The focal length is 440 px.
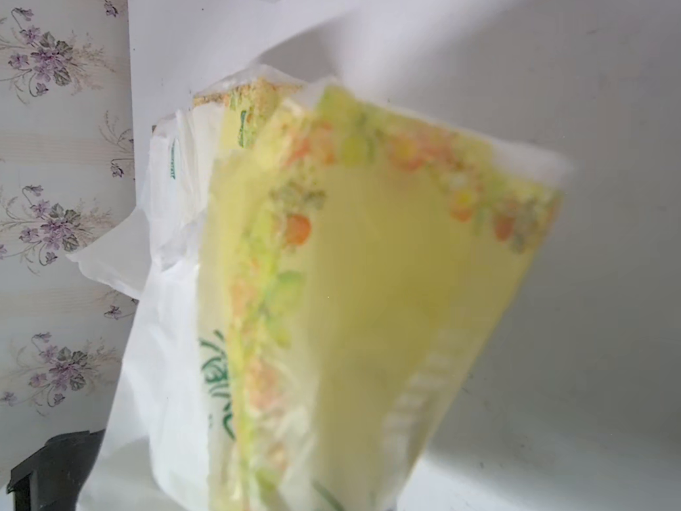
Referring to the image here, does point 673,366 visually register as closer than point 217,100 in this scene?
Yes

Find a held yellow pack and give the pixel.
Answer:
(361, 287)

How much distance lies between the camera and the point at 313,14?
21.9 cm

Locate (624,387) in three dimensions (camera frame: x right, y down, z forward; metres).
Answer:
(0.071, 0.031, 0.117)

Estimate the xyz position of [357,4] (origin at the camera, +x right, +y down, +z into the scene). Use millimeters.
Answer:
(7, -100, 191)

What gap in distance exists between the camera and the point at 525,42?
0.429 ft

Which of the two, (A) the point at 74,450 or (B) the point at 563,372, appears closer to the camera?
(B) the point at 563,372

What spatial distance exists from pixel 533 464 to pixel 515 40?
0.385 feet

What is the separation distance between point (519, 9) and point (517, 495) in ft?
0.449

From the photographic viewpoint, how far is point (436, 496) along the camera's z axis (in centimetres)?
17.1

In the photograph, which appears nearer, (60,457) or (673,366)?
(673,366)

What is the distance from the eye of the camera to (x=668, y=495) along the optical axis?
111mm

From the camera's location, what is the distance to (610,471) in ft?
0.396

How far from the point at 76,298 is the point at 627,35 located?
2.480ft

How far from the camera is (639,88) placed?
0.109 m

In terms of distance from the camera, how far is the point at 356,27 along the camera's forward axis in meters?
0.191

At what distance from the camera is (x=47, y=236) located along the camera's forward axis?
2.107 ft
